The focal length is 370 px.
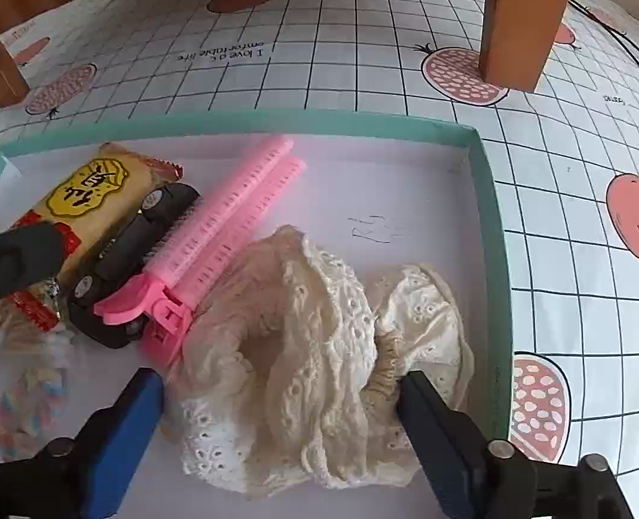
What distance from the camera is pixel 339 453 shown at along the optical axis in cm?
9.8

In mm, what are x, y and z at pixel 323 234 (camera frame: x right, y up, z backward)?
(2, 11, -159)

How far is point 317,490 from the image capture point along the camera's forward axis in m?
0.120

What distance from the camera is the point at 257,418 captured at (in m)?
0.106

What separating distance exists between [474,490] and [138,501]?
12.1 cm

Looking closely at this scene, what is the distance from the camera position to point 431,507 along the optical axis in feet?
0.384

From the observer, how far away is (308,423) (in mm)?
98

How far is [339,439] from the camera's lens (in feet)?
0.322

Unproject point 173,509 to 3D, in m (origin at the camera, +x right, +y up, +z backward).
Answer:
(-0.052, -0.097, -0.110)

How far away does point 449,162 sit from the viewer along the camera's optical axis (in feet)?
0.567

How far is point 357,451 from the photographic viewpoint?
98 mm

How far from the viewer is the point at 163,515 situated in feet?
0.353

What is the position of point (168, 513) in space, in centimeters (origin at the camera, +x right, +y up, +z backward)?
(-5.4, -9.9, -10.8)

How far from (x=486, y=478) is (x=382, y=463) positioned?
0.042 meters
